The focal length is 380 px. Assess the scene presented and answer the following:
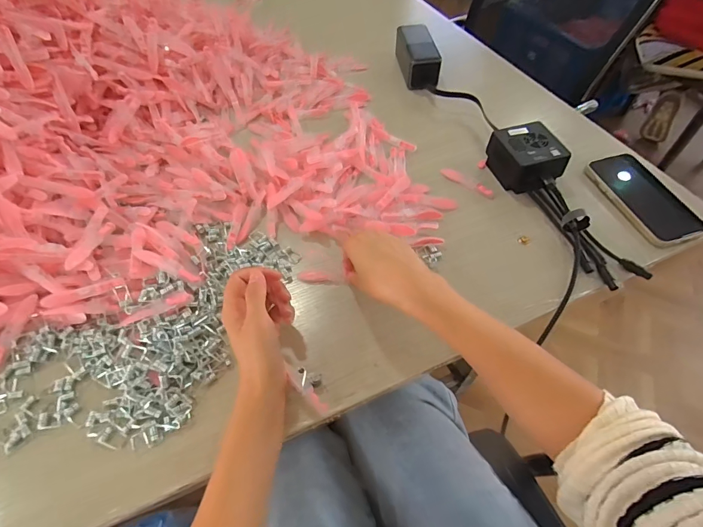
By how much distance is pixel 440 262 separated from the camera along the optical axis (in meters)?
0.44

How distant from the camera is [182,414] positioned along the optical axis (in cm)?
34.8

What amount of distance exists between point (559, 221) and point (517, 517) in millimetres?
335

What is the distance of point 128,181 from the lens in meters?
0.50

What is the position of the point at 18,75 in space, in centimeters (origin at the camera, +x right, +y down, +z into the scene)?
(-41.0, -23.2, 47.4)

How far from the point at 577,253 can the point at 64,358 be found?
0.56 metres

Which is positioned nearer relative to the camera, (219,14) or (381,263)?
(381,263)

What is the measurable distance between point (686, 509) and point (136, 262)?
1.608 feet

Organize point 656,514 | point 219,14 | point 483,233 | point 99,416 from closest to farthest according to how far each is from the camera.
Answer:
point 656,514
point 99,416
point 483,233
point 219,14

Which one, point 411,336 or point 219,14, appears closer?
point 411,336

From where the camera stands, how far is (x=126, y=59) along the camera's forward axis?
0.57 metres

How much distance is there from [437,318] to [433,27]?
71.1cm

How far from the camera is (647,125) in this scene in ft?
5.14

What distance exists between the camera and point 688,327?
1162mm

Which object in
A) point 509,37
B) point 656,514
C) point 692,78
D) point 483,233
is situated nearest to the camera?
point 656,514

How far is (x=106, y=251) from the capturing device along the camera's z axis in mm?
458

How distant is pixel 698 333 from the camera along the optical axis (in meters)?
1.16

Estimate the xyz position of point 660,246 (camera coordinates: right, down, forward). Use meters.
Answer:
(0.357, -0.020, 0.443)

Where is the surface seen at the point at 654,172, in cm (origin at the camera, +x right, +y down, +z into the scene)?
(40.0, -12.0, 50.7)

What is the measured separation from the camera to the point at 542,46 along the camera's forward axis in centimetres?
151.7

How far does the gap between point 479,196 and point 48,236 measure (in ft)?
1.71

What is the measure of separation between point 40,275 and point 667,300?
4.966ft

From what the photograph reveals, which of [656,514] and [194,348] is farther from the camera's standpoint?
[194,348]
